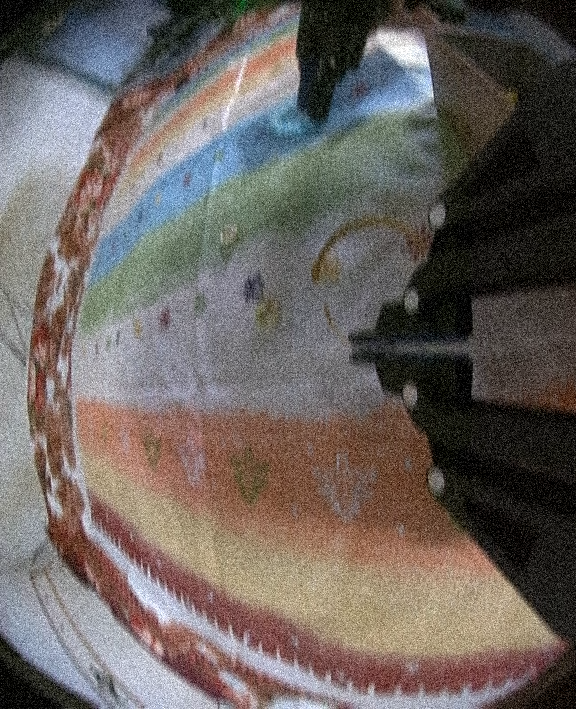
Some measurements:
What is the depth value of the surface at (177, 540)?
approx. 8 in
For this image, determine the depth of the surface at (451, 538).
approx. 4 in
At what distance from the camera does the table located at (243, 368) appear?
approx. 7 in
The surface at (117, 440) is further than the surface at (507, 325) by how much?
approx. 7 in
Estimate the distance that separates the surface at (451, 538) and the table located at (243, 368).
approx. 7 in
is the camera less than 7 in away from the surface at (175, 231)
no
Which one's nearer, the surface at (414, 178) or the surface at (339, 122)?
the surface at (414, 178)
